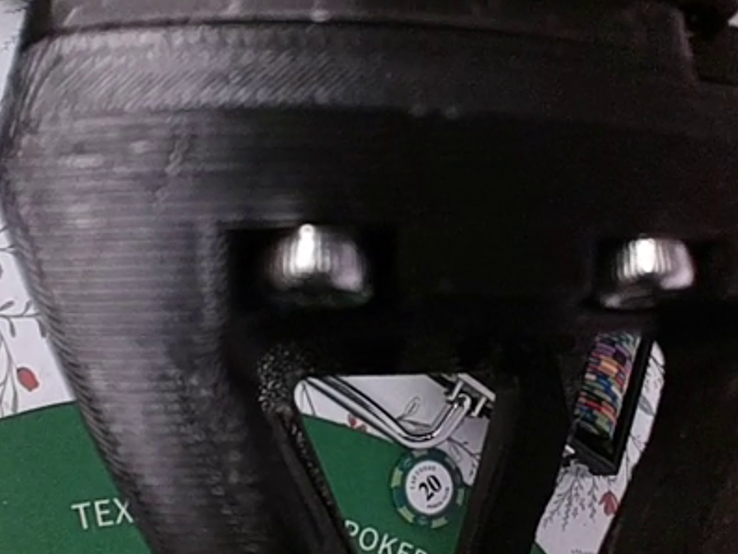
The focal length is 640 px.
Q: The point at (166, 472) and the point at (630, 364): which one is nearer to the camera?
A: The point at (166, 472).
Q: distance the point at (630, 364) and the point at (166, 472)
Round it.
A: 34 cm.
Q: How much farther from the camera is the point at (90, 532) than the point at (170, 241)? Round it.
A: 19 cm.
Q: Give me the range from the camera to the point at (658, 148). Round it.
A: 3 cm.
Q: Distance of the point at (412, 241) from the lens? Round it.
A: 4 cm.
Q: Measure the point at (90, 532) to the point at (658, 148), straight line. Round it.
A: 26 cm.
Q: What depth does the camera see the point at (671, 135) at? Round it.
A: 3 cm.
